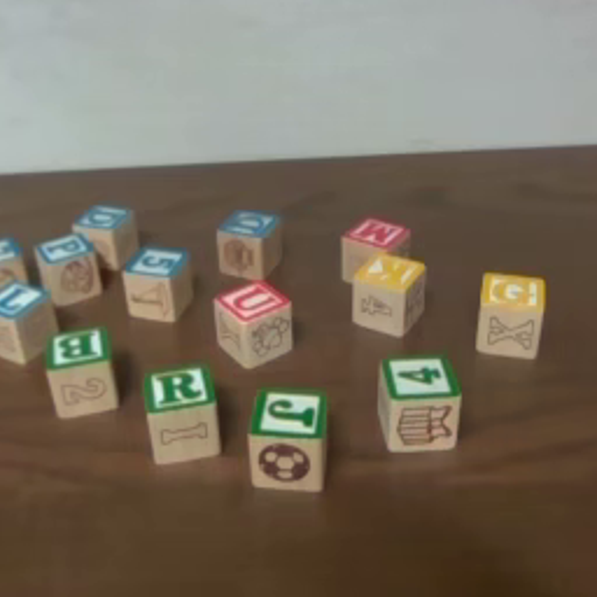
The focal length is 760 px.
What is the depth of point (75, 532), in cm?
30.9
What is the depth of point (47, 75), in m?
0.596
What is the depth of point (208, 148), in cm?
62.3
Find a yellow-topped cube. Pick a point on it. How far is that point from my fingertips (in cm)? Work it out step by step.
Where the fingertips would meet: at (229, 548), depth ≈ 9.5 cm
Yellow-topped cube: at (514, 295), depth ≈ 37.8 cm
Ahead = object depth − fingertip depth = 37.8 − 9.5 = 28.3 cm
Right of the fingertips ≈ 14.2 cm
Down from the fingertips ≈ -2.3 cm
Total distance = √(ahead² + right² + down²) = √(28.3² + 14.2² + (-2.3)²) = 31.7 cm
